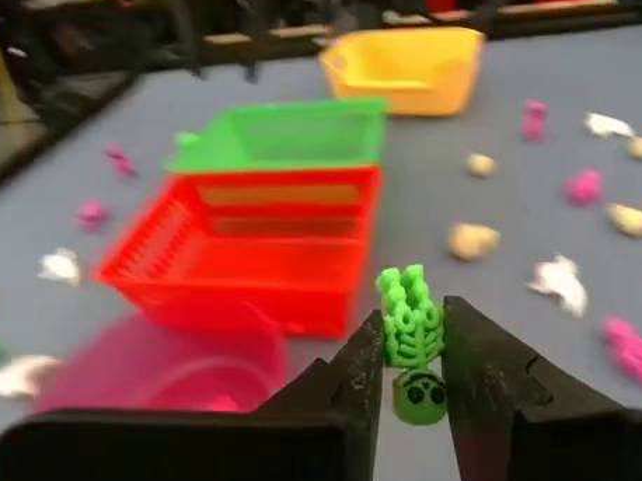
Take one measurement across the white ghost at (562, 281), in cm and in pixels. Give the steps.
True size ≈ 3.2 cm
Opposite edges: (537, 265), (586, 297)
Size in pixels = √((586 − 537)² + (297 − 265)²) = 59 px
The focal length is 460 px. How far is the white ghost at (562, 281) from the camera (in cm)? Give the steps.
Distance from the camera = focal length × true size / size in pixels = 460 × 3.2 / 59 = 24.9 cm
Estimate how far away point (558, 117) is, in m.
0.431
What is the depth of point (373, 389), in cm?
6.9
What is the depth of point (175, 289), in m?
0.244
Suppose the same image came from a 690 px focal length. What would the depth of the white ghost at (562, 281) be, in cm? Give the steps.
Distance from the camera = focal length × true size / size in pixels = 690 × 3.2 / 59 = 37.4 cm
